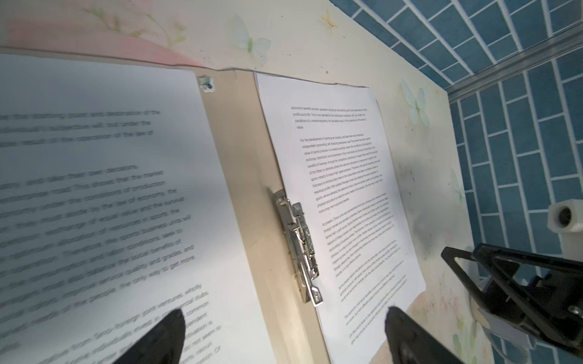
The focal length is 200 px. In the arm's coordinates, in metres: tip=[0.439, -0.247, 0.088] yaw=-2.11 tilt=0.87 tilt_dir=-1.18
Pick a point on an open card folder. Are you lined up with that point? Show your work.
Open card folder: pixel (240, 142)
Going straight down, the gripper lands at: (224, 286)
Offset right in the image ≈ 0.008 m
Offset up in the image ≈ 0.110 m
Image right, in the arm's axes = (cos(yaw), sin(yaw)) = (cos(-2.11), sin(-2.11)) = (-0.513, -0.858)
Image up, in the arm's axes = (-sin(yaw), cos(yaw)) = (0.858, -0.513)
Move = offset right × image right + offset up × image up = 0.008 × (-0.513, -0.858) + 0.110 × (0.858, -0.513) = (0.090, -0.063) m
Target = tip + move = (0.439, -0.247) + (0.090, -0.063) = (0.529, -0.310) m
Distance to move = √(0.090² + (-0.063)²) = 0.110 m
Lined up (within 0.02 m)? 0.110 ≥ 0.02, so no
